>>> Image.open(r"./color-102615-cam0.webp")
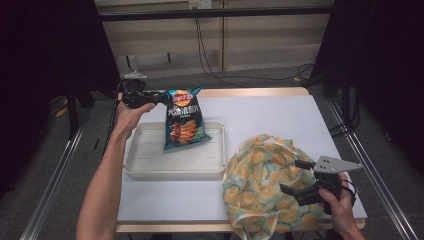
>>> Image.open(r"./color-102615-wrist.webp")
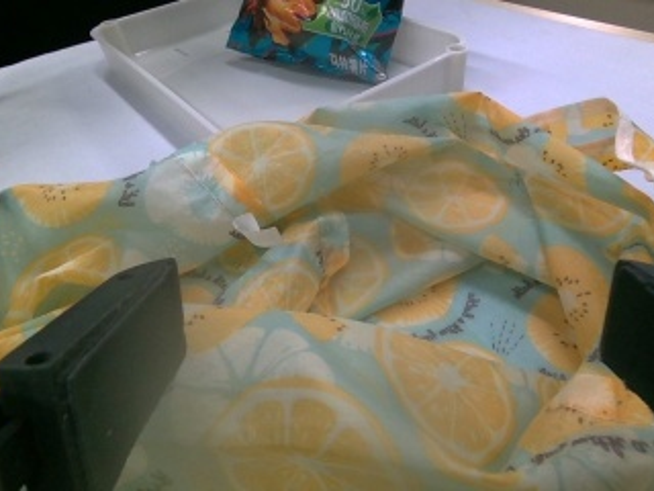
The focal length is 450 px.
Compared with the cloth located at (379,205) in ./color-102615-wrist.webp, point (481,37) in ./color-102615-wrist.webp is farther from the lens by 0.21 meters.
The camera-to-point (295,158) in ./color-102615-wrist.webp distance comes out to 0.20 meters.
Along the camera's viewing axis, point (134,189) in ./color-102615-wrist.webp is 0.20 meters out.
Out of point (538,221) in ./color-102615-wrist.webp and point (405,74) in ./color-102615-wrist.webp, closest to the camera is point (538,221) in ./color-102615-wrist.webp.
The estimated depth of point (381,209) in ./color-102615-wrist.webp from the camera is 0.22 meters.
